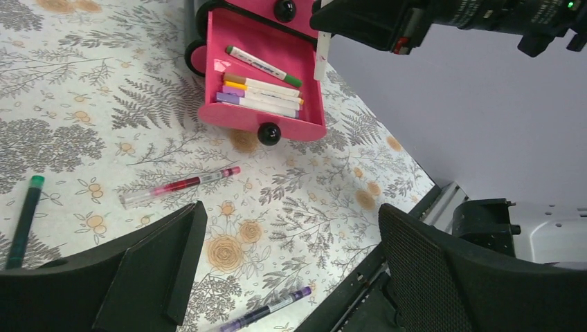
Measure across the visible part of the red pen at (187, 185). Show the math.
True size ≈ 13.8 cm
Edges: (121, 202), (238, 173)
Size in the image = sqrt((238 - 121)^2 + (202 - 173)^2) = 121 px
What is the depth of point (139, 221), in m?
0.30
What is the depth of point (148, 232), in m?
0.10
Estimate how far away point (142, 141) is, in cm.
34.9
